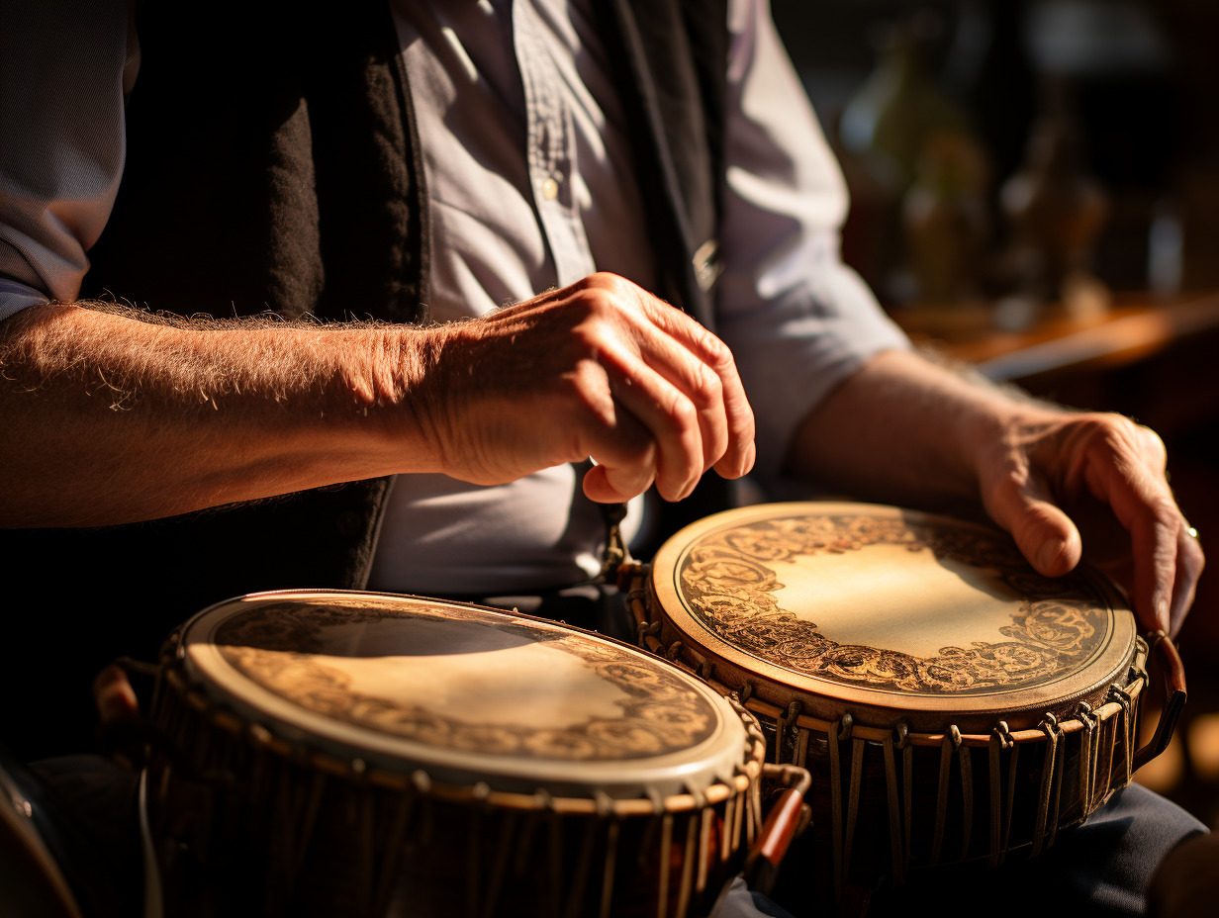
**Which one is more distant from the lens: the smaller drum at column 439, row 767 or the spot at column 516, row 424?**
The spot at column 516, row 424.

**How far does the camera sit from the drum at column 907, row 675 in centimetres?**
51 cm.

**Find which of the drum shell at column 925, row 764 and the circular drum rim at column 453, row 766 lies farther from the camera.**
The drum shell.

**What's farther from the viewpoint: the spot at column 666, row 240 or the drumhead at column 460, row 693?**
The spot at column 666, row 240.

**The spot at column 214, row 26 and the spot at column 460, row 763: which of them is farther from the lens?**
The spot at column 214, row 26.

